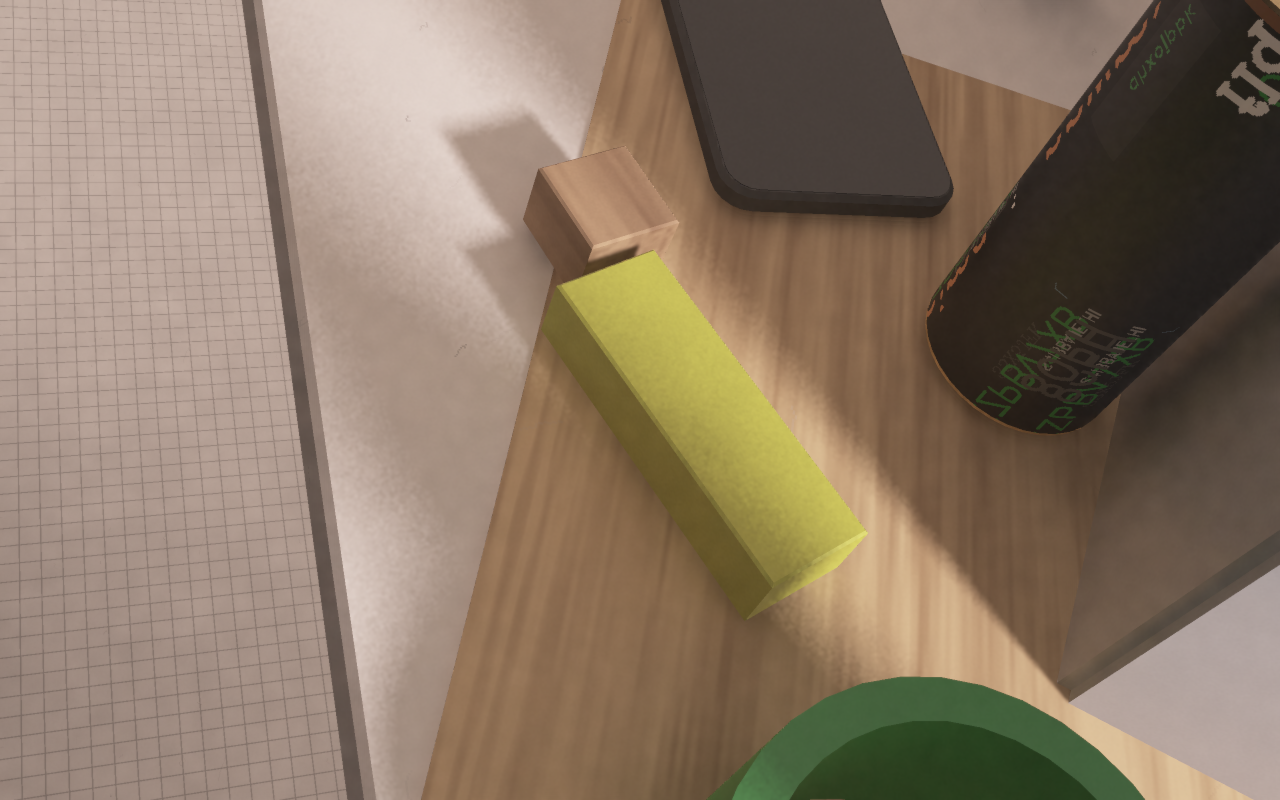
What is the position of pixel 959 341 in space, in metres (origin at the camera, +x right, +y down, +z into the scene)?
(0.080, -0.015, 0.327)

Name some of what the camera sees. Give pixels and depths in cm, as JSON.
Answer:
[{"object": "block", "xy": [700, 432], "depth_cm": 28.7}]

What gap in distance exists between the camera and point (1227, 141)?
0.252 metres

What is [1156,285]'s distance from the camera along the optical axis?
11.15 inches

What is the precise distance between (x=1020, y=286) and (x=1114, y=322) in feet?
0.074

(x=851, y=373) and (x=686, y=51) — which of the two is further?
(x=686, y=51)

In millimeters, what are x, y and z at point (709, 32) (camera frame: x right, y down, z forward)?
(20, -106, 378)

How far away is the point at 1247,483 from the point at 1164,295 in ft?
0.158

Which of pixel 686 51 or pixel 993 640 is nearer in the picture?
pixel 993 640

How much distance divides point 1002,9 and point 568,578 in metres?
0.271

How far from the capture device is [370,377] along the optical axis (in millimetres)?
295

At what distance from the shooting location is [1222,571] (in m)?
0.251

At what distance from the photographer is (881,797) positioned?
10.51 inches

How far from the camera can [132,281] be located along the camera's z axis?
3.371 feet

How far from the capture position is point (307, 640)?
0.910 m

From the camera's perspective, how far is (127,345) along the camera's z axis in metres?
0.996

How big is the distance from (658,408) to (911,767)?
0.091 m

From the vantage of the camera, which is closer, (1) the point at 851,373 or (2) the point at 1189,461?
(2) the point at 1189,461
